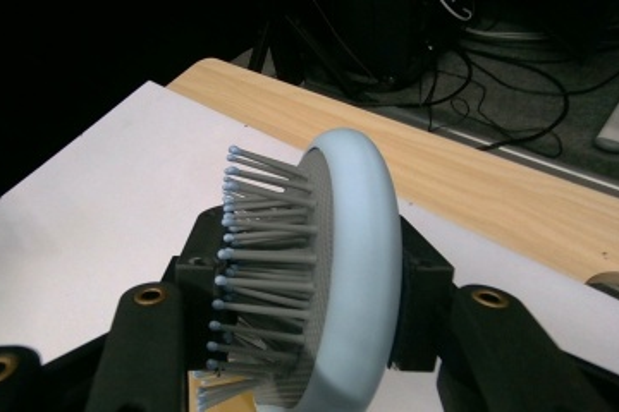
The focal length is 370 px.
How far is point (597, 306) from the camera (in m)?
0.229
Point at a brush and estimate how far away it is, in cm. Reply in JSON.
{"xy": [301, 325], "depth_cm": 7.9}
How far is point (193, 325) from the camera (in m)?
0.079
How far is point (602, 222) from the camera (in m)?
0.276
